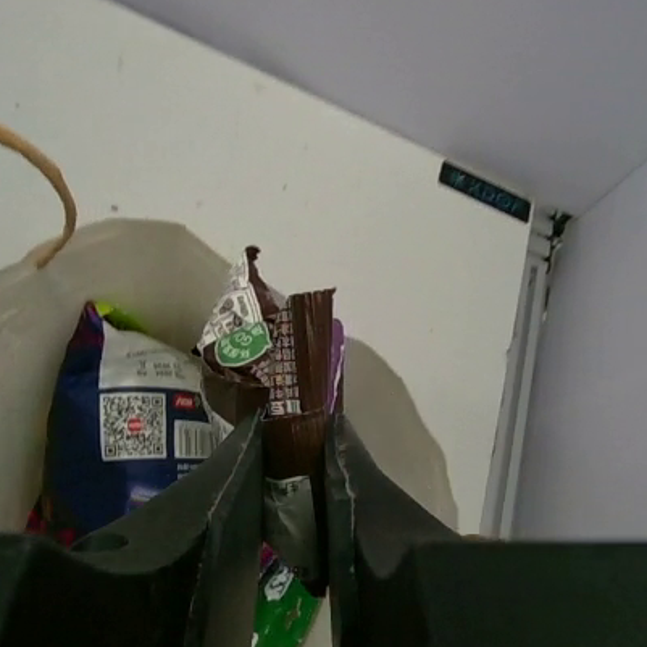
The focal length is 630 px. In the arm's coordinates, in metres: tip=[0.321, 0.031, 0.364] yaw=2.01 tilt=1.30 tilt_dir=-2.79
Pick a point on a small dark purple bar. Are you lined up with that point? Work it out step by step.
Small dark purple bar: pixel (296, 363)
Where the gripper would land if lowered vertically: (298, 426)
Offset right in the picture ≈ -0.002 m
Offset up in the picture ≈ 0.014 m
Picture right, in the arm's axes = (cos(yaw), sin(yaw)) = (cos(2.01), sin(2.01)) = (-0.425, 0.905)
Picture up, in the arm's axes = (-sin(yaw), cos(yaw)) = (-0.905, -0.425)
Move = offset right × picture right + offset up × picture up = -0.002 × (-0.425, 0.905) + 0.014 × (-0.905, -0.425) = (-0.012, -0.008) m
Goal = tip + move = (0.321, 0.031) + (-0.012, -0.008) = (0.309, 0.023) m
Distance to move = √((-0.012)² + (-0.008)²) = 0.014 m
Lined up (within 0.02 m)? 0.014 < 0.02, so yes
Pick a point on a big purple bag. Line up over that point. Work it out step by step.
Big purple bag: pixel (131, 428)
Where the gripper would land if lowered vertically: (298, 426)
Offset right in the picture ≈ -0.040 m
Offset up in the picture ≈ 0.043 m
Picture right, in the arm's axes = (cos(yaw), sin(yaw)) = (cos(2.01), sin(2.01)) = (-0.425, 0.905)
Picture up, in the arm's axes = (-sin(yaw), cos(yaw)) = (-0.905, -0.425)
Move = offset right × picture right + offset up × picture up = -0.040 × (-0.425, 0.905) + 0.043 × (-0.905, -0.425) = (-0.022, -0.054) m
Goal = tip + move = (0.321, 0.031) + (-0.022, -0.054) = (0.299, -0.023) m
Distance to move = √((-0.022)² + (-0.054)²) = 0.058 m
Lined up before the move (within 0.02 m)? 0.058 ≥ 0.02, so no
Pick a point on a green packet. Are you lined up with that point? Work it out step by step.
Green packet: pixel (284, 638)
Where the gripper would land if lowered vertically: (298, 426)
Offset right in the picture ≈ 0.047 m (as if seen from straight overhead; perspective puts the point's pixel left of the landing spot)
Offset up in the picture ≈ -0.050 m
Picture right, in the arm's axes = (cos(yaw), sin(yaw)) = (cos(2.01), sin(2.01)) = (-0.425, 0.905)
Picture up, in the arm's axes = (-sin(yaw), cos(yaw)) = (-0.905, -0.425)
Move = offset right × picture right + offset up × picture up = 0.047 × (-0.425, 0.905) + (-0.050) × (-0.905, -0.425) = (0.025, 0.064) m
Goal = tip + move = (0.321, 0.031) + (0.025, 0.064) = (0.346, 0.095) m
Distance to move = √(0.025² + 0.064²) = 0.069 m
Lined up (within 0.02 m)? 0.069 ≥ 0.02, so no
